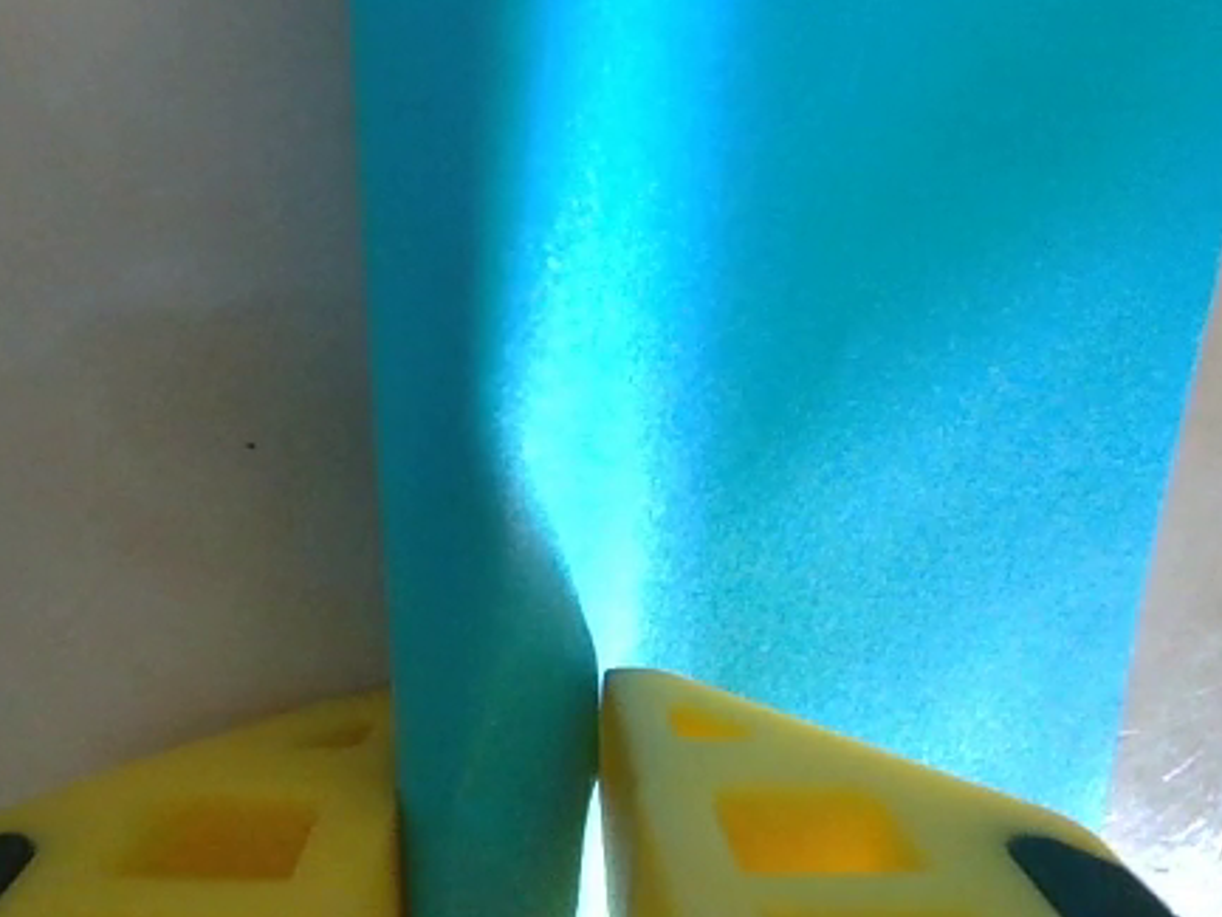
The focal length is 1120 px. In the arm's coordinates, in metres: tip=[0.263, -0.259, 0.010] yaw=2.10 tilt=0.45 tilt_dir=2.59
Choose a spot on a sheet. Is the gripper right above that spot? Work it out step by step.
Sheet: at (839, 196)
Going straight down, the gripper lands at: (516, 722)
Offset right in the image ≈ 0.026 m
Offset up in the image ≈ 0.045 m
Image right, in the arm's axes = (cos(yaw), sin(yaw)) = (cos(2.10), sin(2.10)) = (-0.505, 0.863)
Image up, in the arm's axes = (-sin(yaw), cos(yaw)) = (-0.863, -0.505)
Move = offset right × image right + offset up × image up = 0.026 × (-0.505, 0.863) + 0.045 × (-0.863, -0.505) = (-0.052, 0.000) m
Target = tip + move = (0.263, -0.259) + (-0.052, 0.000) = (0.211, -0.259) m
Distance to move = √((-0.052)² + 0.000²) = 0.052 m
Lined up (within 0.02 m)? 0.052 ≥ 0.02, so no
